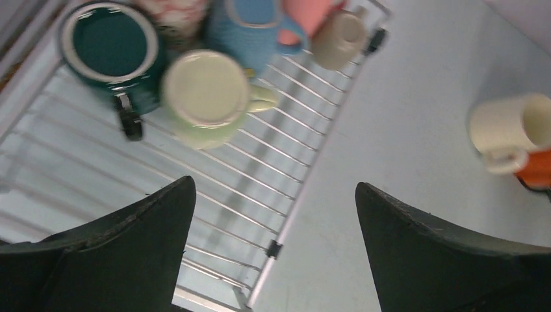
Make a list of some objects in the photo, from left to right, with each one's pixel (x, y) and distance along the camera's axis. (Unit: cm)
white metal dish rack: [66, 162], 32.8 cm
dark green mug: [114, 48], 23.5 cm
pink mug: [179, 22], 27.0 cm
cream mug: [207, 96], 25.1 cm
blue mug: [247, 31], 25.7 cm
beige mug: [344, 35], 33.6 cm
cream mug: [504, 131], 44.5 cm

